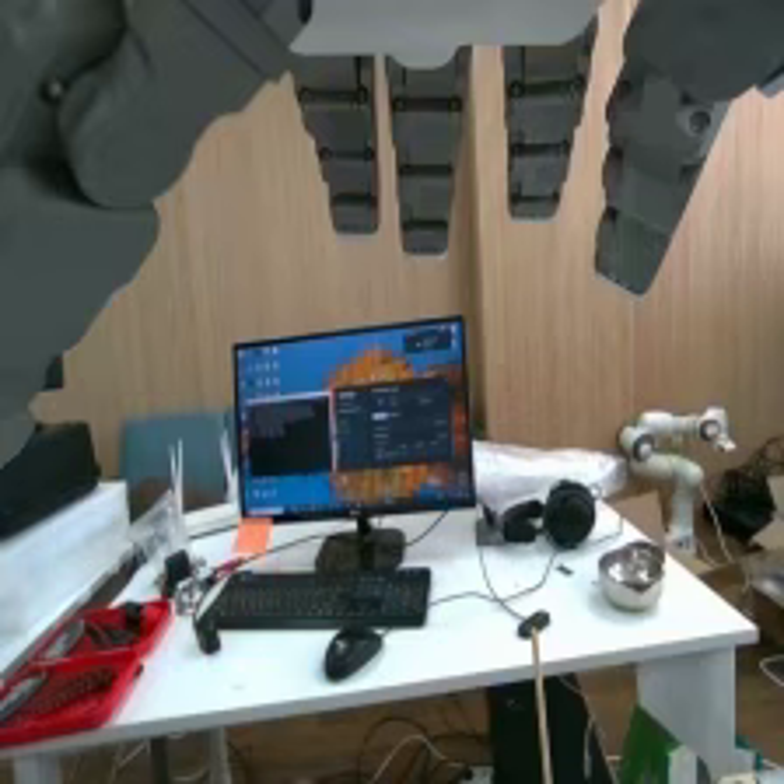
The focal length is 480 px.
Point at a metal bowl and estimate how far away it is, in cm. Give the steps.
Location: (631, 575)
Edge pixels: (631, 544), (631, 610)
Size in pixels = 610 - 544 = 66 px
Physical size ≈ 11.2 cm
Depth = focal length × physical size / size in pixels = 480 × 11.2 / 66 = 81.5 cm
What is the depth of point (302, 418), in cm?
112.0
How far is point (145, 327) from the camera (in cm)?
277.9
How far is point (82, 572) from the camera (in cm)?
115.0
